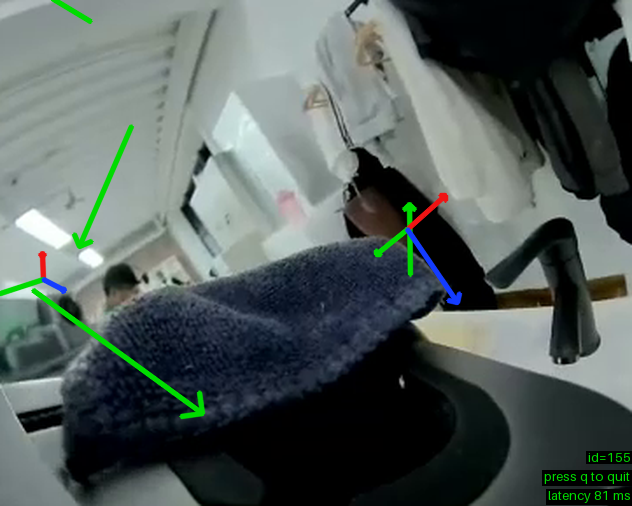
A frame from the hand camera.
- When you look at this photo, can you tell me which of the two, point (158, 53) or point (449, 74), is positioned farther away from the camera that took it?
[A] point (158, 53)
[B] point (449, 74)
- A
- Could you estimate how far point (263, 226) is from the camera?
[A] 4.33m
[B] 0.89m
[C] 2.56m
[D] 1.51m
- D
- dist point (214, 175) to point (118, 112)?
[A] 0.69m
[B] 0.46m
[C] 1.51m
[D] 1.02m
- C
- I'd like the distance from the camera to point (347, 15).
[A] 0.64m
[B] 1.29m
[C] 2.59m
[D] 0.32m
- A
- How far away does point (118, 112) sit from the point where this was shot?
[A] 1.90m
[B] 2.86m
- A
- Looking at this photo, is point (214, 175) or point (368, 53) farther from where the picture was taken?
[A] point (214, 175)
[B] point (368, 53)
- A
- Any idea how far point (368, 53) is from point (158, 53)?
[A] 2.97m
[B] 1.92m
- B
